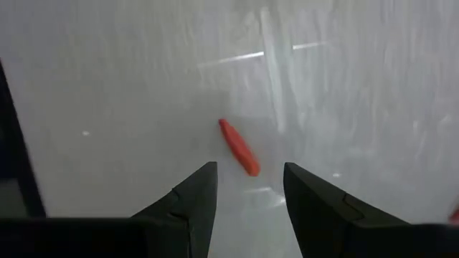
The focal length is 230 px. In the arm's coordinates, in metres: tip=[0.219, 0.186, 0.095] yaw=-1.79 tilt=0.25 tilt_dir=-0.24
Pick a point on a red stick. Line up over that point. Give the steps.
Red stick: at (238, 146)
Spot straight below the gripper: (241, 139)
Gap right in the image ≈ -0.003 m
Gap up in the image ≈ -0.006 m
Image right, in the arm's axes = (cos(yaw), sin(yaw)) = (cos(-1.79), sin(-1.79)) = (-0.217, -0.976)
Image up, in the arm's axes = (-sin(yaw), cos(yaw)) = (0.976, -0.217)
Move = gap right × image right + gap up × image up = -0.003 × (-0.217, -0.976) + (-0.006) × (0.976, -0.217) = (-0.005, 0.004) m
Target = tip + move = (0.219, 0.186) + (-0.005, 0.004) = (0.214, 0.190) m
Length of the move = √((-0.005)² + 0.004²) = 0.006 m
Lined up already (within 0.02 m)? 0.006 < 0.02, so yes
